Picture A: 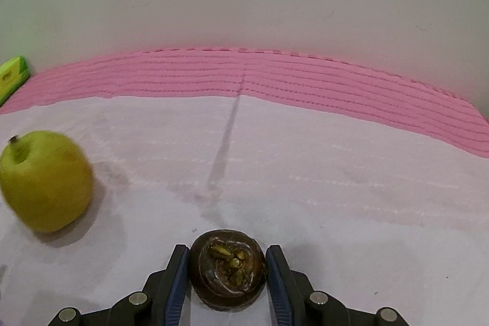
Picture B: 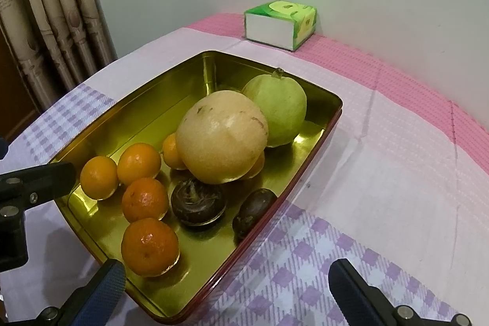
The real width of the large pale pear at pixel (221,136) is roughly 6.3 cm.
